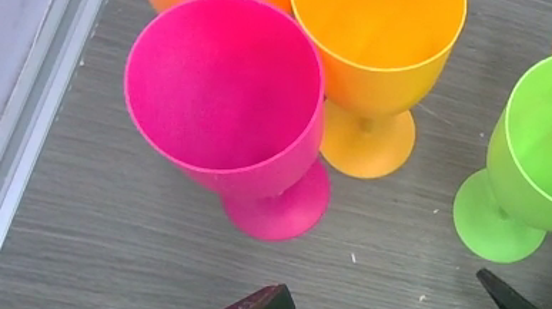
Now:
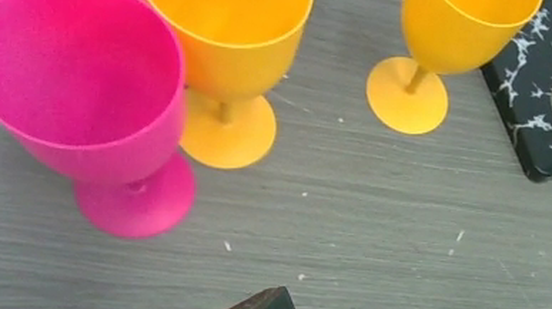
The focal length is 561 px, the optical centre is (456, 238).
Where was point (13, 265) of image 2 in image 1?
[162, 255]
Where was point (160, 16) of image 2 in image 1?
[306, 36]
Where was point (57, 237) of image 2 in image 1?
[201, 232]
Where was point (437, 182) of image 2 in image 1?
out of view
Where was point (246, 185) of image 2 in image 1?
[378, 197]
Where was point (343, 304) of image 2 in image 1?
out of view
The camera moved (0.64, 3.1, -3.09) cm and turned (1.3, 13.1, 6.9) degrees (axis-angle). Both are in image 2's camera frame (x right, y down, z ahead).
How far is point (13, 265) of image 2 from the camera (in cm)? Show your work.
In image 1: (162, 255)
Lens distortion: too large to triangulate
Depth ≈ 35.2 cm
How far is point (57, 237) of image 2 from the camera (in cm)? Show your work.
In image 1: (201, 232)
Lens distortion: too large to triangulate
Depth ≈ 36.5 cm
